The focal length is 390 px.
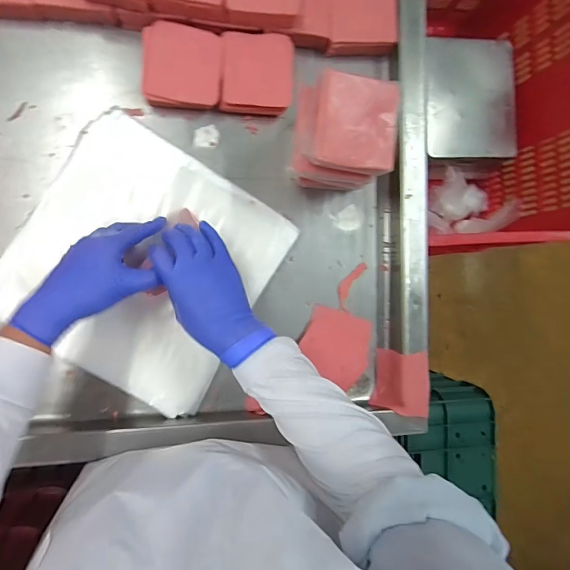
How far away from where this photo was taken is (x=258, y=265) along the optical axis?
53.2 centimetres

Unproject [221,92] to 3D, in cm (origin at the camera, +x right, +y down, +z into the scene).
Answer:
(-8.3, -25.1, 50.9)

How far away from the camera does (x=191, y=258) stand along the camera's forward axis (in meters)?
0.411

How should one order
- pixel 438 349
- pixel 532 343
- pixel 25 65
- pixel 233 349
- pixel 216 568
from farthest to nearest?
pixel 438 349 → pixel 532 343 → pixel 25 65 → pixel 233 349 → pixel 216 568

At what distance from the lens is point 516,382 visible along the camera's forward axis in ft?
5.545

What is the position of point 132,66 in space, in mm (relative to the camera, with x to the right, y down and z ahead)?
(-207, -296, 527)

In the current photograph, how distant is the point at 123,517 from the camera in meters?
0.259

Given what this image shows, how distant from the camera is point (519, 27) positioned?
2.577ft

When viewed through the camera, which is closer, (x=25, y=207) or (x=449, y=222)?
(x=25, y=207)

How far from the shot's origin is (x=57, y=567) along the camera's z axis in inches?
8.45

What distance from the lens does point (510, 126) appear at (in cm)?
77.5

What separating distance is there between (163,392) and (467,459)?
0.746 m

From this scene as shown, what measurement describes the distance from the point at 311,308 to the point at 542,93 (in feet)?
2.103

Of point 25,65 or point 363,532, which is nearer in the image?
point 363,532

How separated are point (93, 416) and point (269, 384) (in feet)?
0.854

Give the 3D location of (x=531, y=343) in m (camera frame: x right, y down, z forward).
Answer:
(1.007, 0.236, 1.644)

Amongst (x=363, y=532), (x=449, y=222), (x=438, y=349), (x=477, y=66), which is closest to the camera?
(x=363, y=532)

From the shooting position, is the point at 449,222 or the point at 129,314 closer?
the point at 129,314

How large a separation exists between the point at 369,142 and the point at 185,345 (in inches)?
12.97

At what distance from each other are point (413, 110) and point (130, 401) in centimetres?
53.3

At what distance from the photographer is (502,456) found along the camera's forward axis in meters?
1.761

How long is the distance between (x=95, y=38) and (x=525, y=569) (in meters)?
2.235

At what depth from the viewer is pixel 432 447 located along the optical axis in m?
0.885
